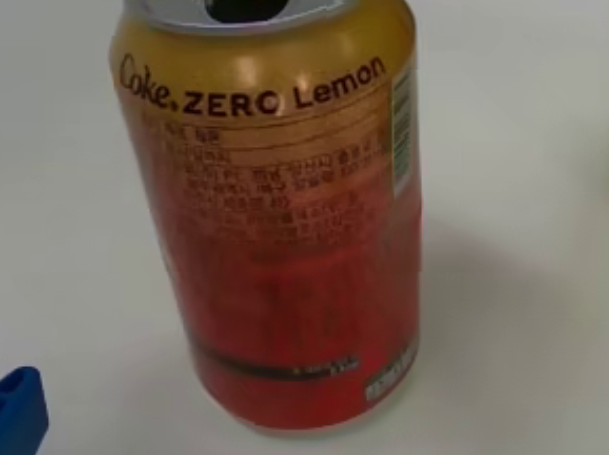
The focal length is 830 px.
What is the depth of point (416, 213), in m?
0.208
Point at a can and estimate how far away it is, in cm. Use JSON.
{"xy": [270, 106], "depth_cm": 15.5}
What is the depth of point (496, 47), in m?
0.381
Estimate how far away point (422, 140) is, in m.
0.331
